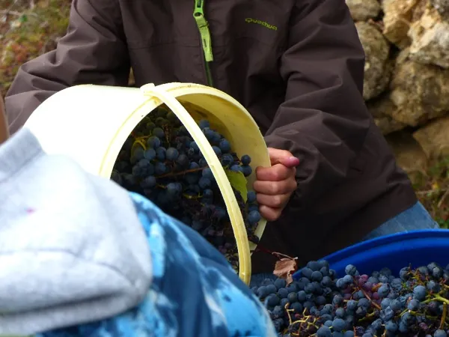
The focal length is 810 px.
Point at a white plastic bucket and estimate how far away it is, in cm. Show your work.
Position in the image: (126, 108)
Edge pixels: (43, 103), (269, 164)
Size in pixels = √((269 − 43)² + (164 − 103)²) = 234 px
Actual size ≈ 24.2 cm
Distance from the camera = focal length × actual size ÷ size in pixels = 810 × 24.2 ÷ 234 = 83.8 cm
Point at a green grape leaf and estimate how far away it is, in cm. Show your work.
Position in the image: (238, 182)
Edge pixels: (227, 168), (247, 198)
Size in pixels = √((247 − 227)² + (198 − 168)²) = 36 px
Actual size ≈ 4.2 cm
Distance from the camera = focal length × actual size ÷ size in pixels = 810 × 4.2 ÷ 36 = 94.5 cm
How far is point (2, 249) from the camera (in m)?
0.565
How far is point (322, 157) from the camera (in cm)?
108.4
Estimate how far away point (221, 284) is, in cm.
62.3
